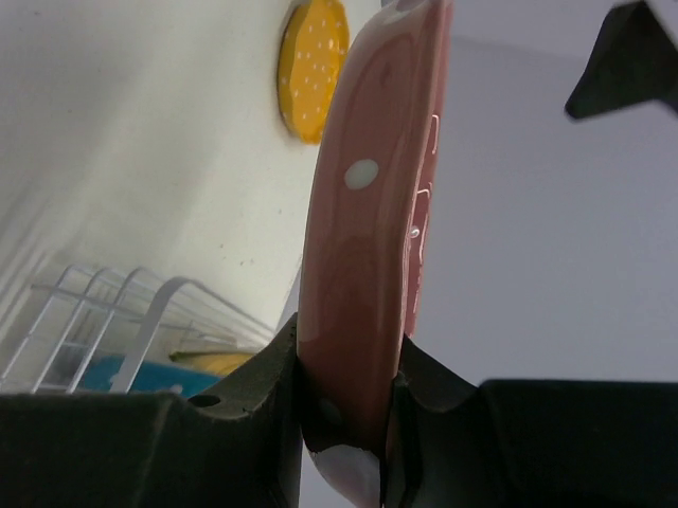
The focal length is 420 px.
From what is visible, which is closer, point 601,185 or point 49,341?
point 49,341

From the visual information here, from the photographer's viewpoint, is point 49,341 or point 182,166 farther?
point 182,166

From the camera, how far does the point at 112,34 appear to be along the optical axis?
28.6cm

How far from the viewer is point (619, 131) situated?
724mm

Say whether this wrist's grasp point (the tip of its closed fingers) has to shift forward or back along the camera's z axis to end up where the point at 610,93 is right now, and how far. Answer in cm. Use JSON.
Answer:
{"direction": "forward", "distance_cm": 9.5}

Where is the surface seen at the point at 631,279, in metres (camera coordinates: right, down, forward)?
(0.451, 0.036, 0.647)

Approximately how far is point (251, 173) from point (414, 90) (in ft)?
1.468

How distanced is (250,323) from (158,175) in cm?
30.7

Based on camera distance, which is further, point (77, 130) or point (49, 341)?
point (49, 341)

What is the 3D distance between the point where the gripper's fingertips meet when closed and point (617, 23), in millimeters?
243

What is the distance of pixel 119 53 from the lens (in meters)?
0.294

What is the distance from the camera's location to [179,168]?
1.266ft

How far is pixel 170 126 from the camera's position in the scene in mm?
360

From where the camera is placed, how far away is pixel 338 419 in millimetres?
94

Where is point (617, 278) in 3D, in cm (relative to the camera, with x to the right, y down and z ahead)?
(43.1, 3.5, 65.1)

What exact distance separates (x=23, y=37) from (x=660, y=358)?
796mm

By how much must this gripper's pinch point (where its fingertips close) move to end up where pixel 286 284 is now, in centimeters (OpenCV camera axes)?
(-9.6, 2.3, 56.2)

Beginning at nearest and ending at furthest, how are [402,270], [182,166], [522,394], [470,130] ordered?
[522,394] < [402,270] < [182,166] < [470,130]

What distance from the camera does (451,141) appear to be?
78.0 cm

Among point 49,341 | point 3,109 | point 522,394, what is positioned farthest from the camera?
point 49,341

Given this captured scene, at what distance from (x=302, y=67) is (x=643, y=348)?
2.075ft

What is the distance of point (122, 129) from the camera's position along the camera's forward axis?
1.032 ft

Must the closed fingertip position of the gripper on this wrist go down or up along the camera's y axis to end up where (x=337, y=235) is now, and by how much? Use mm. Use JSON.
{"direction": "up", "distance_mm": 28}

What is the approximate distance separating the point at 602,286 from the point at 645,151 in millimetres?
256

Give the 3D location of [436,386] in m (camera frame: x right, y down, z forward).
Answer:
(0.018, 0.025, 0.081)

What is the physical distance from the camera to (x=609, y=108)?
245 mm

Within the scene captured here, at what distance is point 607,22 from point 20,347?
430 mm
